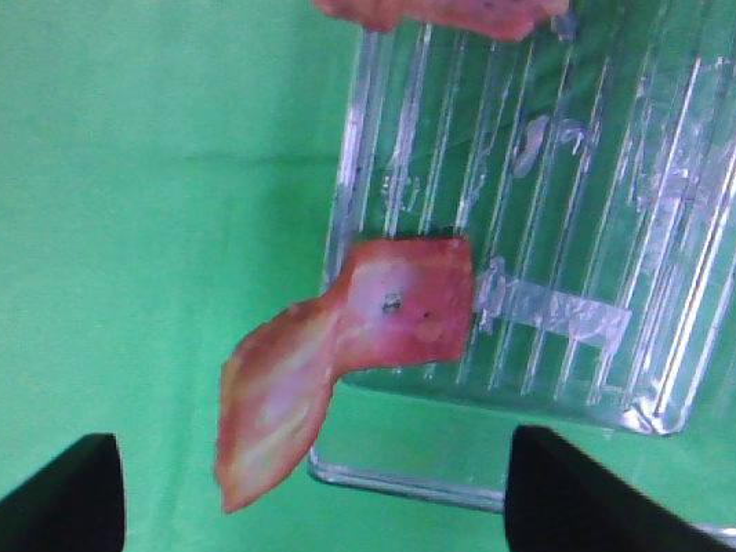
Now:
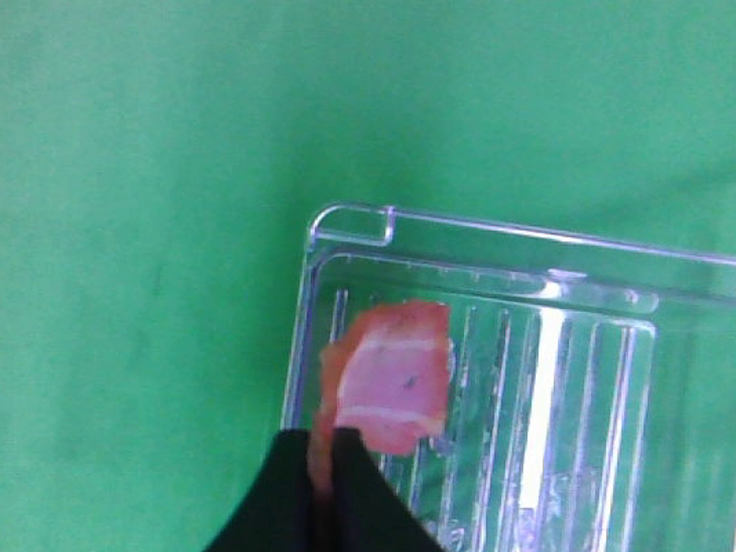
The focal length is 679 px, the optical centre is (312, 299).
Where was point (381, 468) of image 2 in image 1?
[489, 57]
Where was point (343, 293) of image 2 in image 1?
out of view
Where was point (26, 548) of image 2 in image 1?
[133, 129]
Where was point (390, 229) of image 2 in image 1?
out of view
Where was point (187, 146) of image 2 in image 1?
out of view
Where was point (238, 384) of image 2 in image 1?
out of view
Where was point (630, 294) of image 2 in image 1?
out of view
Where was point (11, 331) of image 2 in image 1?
out of view
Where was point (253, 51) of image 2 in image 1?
out of view
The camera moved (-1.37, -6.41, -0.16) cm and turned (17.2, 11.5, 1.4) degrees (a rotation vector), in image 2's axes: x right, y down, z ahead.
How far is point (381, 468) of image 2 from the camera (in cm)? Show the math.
In image 1: (489, 57)
Lens distortion: small
Without the rotation = (489, 57) rotated by (-17.2, -11.5, -1.4) degrees = (339, 272)
Parallax in y = 272 − 468 = -196 px
Pixels from centre = 272 − 299 = -27 px
Depth = (focal length × move down − pixels from centre × move ahead) ÷ parallax = (679 × (-6.41) − (-27) × (-0.16)) ÷ (-196) = (-4352.39 − 4.32) ÷ (-196) = -4356.71 ÷ (-196) = 22.2 cm
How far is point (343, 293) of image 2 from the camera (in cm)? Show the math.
In image 1: out of view, so can't triangulate
Estimated depth ≈ 22.0 cm
